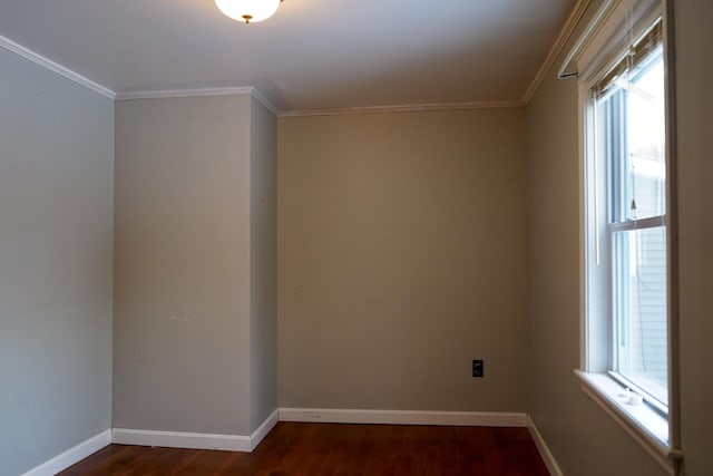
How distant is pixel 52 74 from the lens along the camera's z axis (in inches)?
106

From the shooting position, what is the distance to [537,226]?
9.90 feet

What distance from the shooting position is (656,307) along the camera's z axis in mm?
1515

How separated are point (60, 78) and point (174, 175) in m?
0.82

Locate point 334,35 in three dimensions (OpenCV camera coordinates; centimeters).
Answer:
(-11, -100, 234)

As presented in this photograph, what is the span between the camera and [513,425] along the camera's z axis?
334 centimetres

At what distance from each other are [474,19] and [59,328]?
2743mm

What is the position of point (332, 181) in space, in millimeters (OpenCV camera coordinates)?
(-178, -423, 3547)

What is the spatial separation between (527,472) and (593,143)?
1.85m

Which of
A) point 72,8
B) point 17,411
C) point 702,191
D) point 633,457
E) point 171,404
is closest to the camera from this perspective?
point 702,191

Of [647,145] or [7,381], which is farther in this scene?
[7,381]

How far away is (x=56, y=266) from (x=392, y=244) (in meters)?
2.12

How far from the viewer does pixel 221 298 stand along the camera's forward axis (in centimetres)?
306

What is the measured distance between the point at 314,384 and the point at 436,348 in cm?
93

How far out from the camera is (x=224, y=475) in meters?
2.67

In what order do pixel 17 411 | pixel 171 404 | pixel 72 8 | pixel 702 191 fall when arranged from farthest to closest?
pixel 171 404 > pixel 17 411 > pixel 72 8 > pixel 702 191

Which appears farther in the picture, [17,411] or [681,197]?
[17,411]

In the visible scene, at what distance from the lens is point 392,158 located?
3.49 m

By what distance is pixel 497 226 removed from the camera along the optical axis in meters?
3.40

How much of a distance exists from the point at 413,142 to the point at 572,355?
1.86 meters

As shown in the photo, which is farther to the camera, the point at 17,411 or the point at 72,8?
the point at 17,411

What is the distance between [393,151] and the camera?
3.49m

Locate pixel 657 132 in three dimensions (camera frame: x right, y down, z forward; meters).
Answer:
(0.93, -0.33, 1.47)
